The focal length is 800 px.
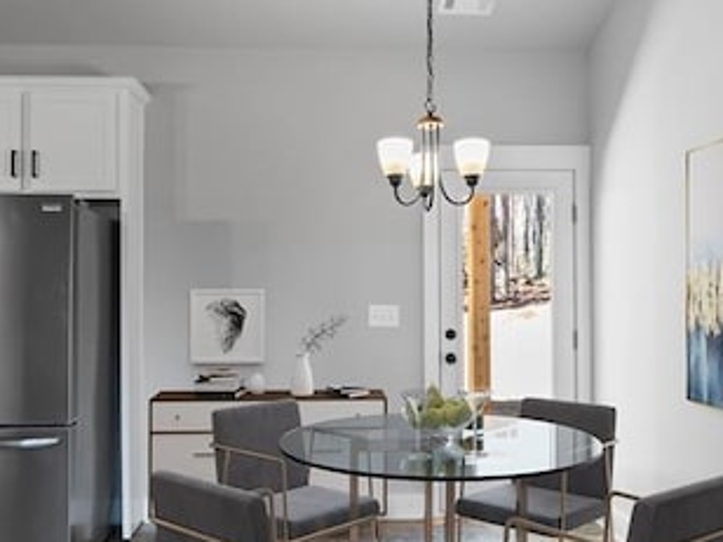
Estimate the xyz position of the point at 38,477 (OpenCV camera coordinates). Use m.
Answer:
(-1.44, 0.92, 3.52)

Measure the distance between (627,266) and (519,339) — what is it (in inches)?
32.7

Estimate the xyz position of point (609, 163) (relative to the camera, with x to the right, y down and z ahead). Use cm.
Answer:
(134, -59, 434)

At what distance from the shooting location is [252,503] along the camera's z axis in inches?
72.7

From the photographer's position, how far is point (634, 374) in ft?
13.1

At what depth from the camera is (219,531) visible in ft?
6.27

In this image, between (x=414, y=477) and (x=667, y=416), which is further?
(x=667, y=416)

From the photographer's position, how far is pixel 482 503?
3.01 meters

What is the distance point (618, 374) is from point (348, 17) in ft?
7.85

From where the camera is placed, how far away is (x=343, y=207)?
459cm

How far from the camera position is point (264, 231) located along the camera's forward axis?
4557mm

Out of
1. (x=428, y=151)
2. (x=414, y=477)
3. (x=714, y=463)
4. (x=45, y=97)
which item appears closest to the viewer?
(x=414, y=477)

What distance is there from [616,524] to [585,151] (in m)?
2.07

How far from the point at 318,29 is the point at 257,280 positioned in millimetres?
1442

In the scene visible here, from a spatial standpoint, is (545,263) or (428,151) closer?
(428,151)

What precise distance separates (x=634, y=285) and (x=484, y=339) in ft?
3.18

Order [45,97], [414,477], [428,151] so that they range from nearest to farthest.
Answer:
[414,477], [428,151], [45,97]

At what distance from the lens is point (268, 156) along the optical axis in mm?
4563

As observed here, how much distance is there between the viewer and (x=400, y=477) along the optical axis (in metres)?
2.17

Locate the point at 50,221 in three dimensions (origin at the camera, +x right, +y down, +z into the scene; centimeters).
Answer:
(-140, -22, 357)

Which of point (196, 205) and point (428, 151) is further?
point (196, 205)

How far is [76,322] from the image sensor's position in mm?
3665

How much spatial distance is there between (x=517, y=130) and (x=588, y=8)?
0.76m
